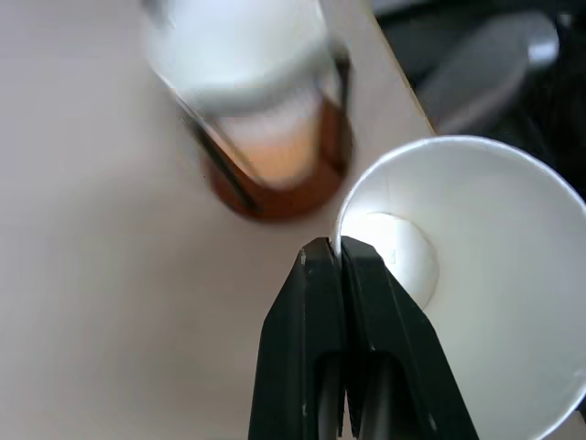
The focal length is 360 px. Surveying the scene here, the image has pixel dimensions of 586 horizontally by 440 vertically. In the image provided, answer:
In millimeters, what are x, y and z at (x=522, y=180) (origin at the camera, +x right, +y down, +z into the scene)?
(58, -11, 91)

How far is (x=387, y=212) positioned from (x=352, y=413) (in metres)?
0.085

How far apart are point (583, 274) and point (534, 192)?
2.2 cm

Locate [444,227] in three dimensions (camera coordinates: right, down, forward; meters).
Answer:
(0.056, 0.002, 0.132)

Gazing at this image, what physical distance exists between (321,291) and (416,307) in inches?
0.68

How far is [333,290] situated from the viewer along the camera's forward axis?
68mm

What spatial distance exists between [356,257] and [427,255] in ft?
0.247

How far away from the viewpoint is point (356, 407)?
66 millimetres

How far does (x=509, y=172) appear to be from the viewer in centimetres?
9.1

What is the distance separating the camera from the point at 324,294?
6.7cm

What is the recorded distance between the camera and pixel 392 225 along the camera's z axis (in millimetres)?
140

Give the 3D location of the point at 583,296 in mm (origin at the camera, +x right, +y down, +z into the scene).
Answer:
(70, 18, 86)

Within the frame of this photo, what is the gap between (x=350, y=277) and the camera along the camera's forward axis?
7.2cm

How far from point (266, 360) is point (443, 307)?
0.101 meters

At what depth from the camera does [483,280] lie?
12.2 cm

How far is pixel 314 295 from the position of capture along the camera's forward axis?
67 millimetres

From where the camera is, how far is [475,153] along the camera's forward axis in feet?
0.295

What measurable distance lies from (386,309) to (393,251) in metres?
0.081
